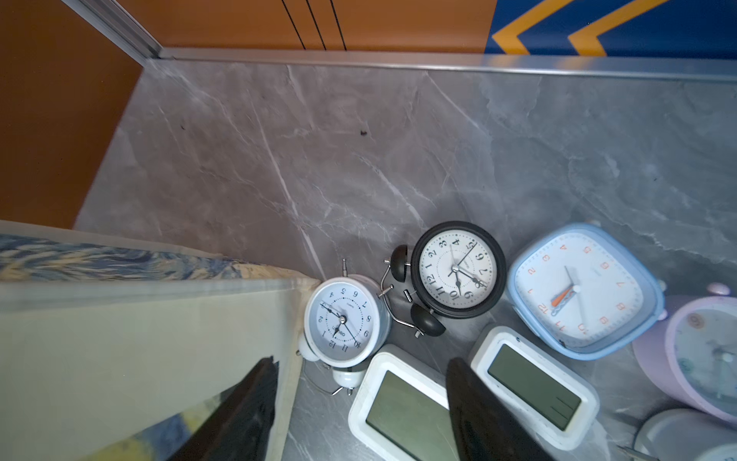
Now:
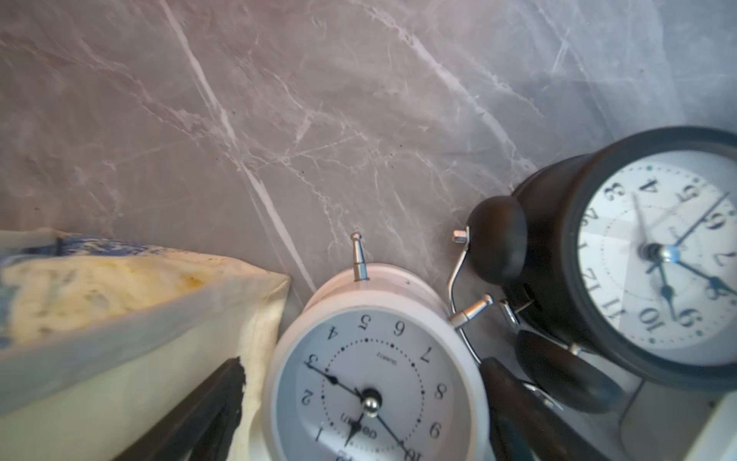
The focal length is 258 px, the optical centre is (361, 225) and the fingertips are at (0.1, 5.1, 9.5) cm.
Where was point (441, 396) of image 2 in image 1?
[368, 320]
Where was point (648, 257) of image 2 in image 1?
[454, 270]
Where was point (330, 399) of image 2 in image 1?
[329, 320]
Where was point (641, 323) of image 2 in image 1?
[450, 297]
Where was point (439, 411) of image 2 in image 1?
[367, 326]
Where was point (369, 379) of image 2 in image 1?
[343, 311]
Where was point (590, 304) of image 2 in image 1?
[429, 289]
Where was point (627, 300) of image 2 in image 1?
[445, 287]
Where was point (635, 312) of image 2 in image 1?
[448, 292]
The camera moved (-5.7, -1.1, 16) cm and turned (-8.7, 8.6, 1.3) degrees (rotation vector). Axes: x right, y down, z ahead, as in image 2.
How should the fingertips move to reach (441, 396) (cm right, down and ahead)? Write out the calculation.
Match in image 1: (368, 320)
Lens distortion: small
With the camera's turn undone = (368, 320) rotated by (8.7, -8.6, -1.3) degrees = (331, 278)
Parallax in y = 278 - 396 = -118 px
Pixels from centre = 278 - 225 = 53 px
Depth = (focal length × move down - pixels from centre × move ahead) / parallax = (258 × (-1.1) - 53 × 16) / (-118) = (-283.8 - 848) / (-118) = -1131.8 / (-118) = 9.6 cm
Right of the camera ≈ 3.0 cm
Down from the camera ≈ 5.9 cm
From the fingertips = (right, down, depth) - fingertips = (3.0, 5.9, 9.6) - (0.1, 5.1, 9.5) = (2.9, 0.8, 0.1) cm
Between the fingers? maybe
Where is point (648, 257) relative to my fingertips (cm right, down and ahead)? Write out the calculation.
Match in image 1: (454, 270)
Lens distortion: small
With the camera's turn undone = (454, 270) rotated by (8.7, -8.6, -1.3) degrees = (412, 228)
Parallax in x = 412 - 648 = -236 px
Pixels from centre = 412 - 361 = 51 px
Depth = (focal length × move right - pixels from centre × move ahead) / parallax = (258 × (-5.7) - 51 × 16) / (-236) = (-1470.6 - 816) / (-236) = -2286.6 / (-236) = 9.7 cm
Right of the camera = (x - centre x) × depth / focal length = (648 - 361) × 9.7 / 258 = 10.8 cm
Down from the camera = (y - centre y) × depth / focal length = (257 - 225) × 9.7 / 258 = 1.2 cm
From the fingertips = (right, down, depth) - fingertips = (10.8, 1.2, 9.7) - (0.1, 5.1, 9.5) = (10.7, -3.9, 0.2) cm
Between the fingers? no
